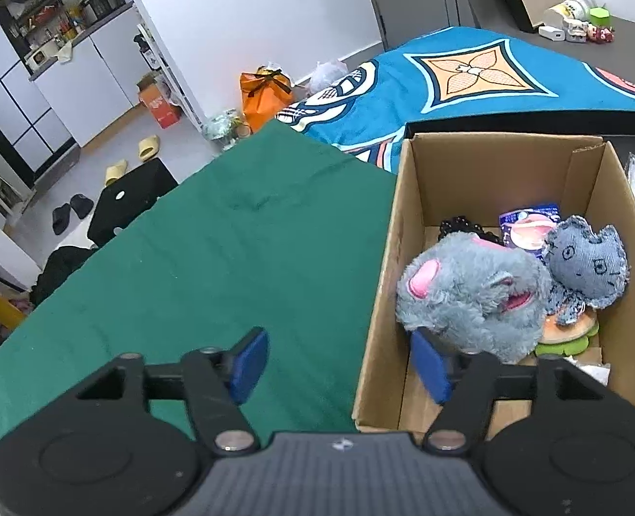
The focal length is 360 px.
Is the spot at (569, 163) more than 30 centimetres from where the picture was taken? Nope
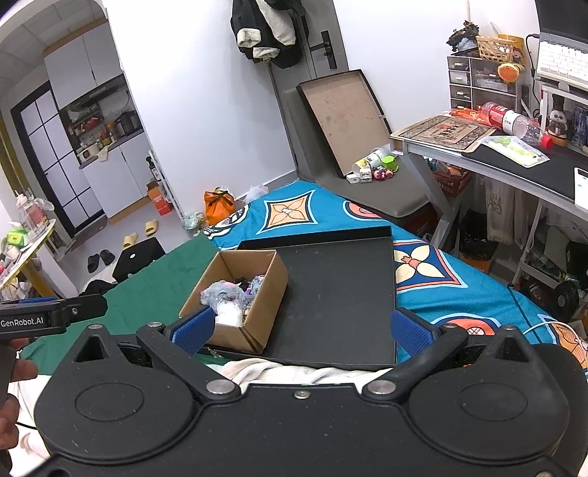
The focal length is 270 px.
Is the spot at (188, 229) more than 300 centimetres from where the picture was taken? Nope
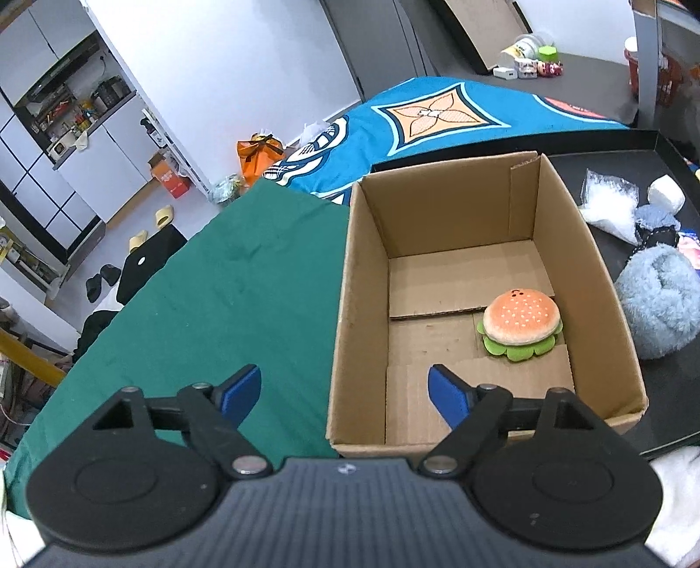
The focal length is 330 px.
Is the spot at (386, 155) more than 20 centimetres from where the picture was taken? Yep
